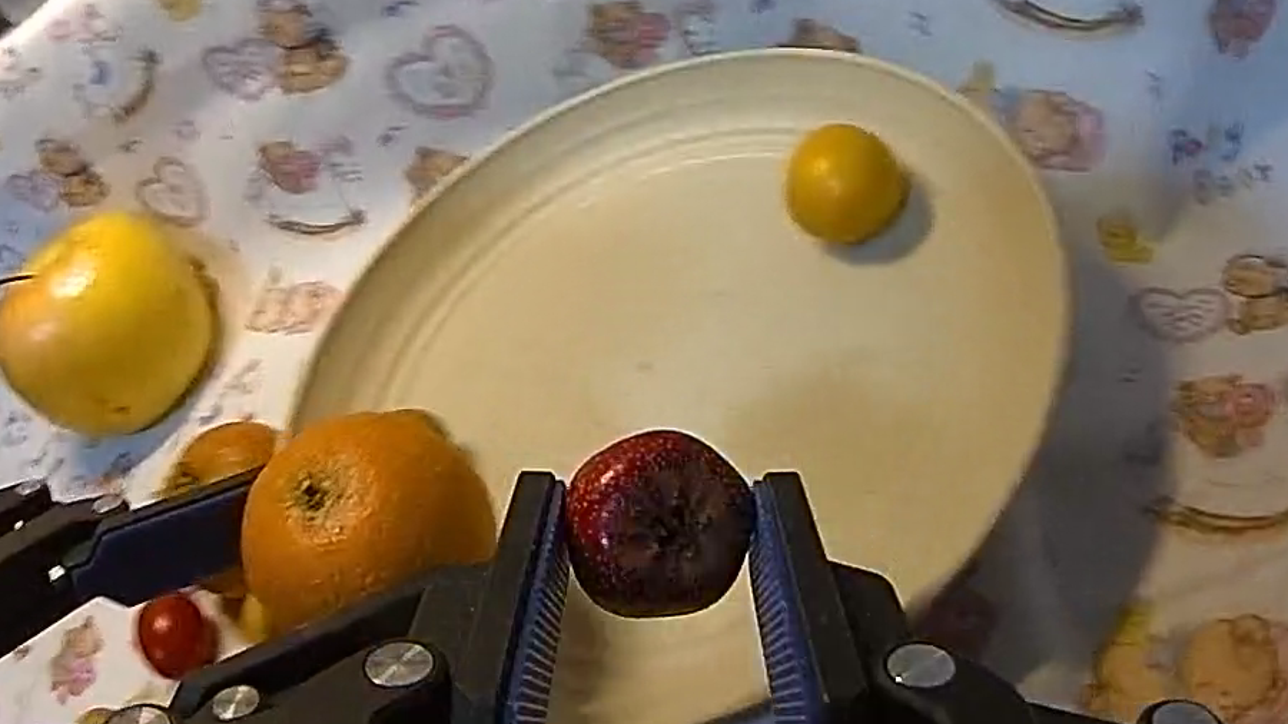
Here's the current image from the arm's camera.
| straight-line distance the cream plate located at column 614, row 271 to the red cherry tomato located at column 176, row 640 | 16.2 cm. |
| the small yellow fruit located at column 845, row 181 est. width | 2.9 cm. |
| the small yellow fruit located at column 845, row 181 ↔ the yellow apple located at column 105, row 322 distance | 25.0 cm. |
| the cream plate located at column 614, row 271 camera range | 24.2 cm. |
| depth order the yellow apple located at column 105, row 322 vs the red cherry tomato located at column 176, row 640 - farther | The yellow apple. |
